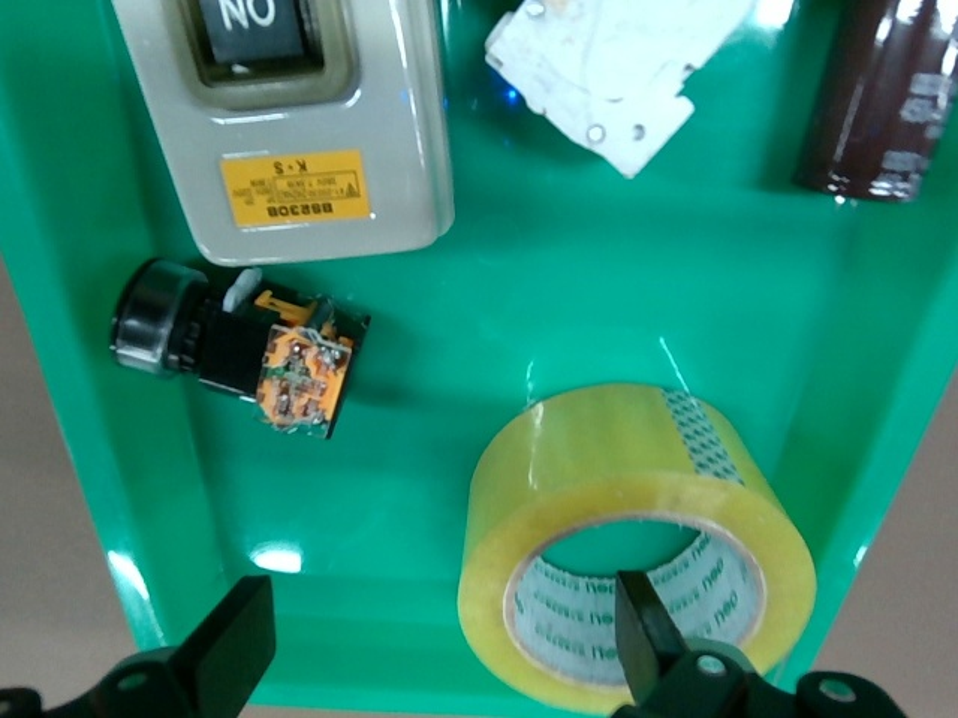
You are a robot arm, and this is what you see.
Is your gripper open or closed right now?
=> My gripper is open, with its two black fingers spread well apart.
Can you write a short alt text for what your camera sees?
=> A green tray seen from above, holding assorted parts and a roll of yellowish tape, with two black gripper fingers at the bottom edge.
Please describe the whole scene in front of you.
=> I'm looking down into a green tray on a brownish surface, with my two black gripper fingers showing at the bottom. A grey switch box with a yellow label is at the upper left, a flat white piece with holes is at the top, and a dark brown cylinder is at the upper right. Below them are a small black part with an orange section on the left and a roll of yellowish tape on the right.
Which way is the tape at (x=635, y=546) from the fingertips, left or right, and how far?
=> 7.1 cm right.
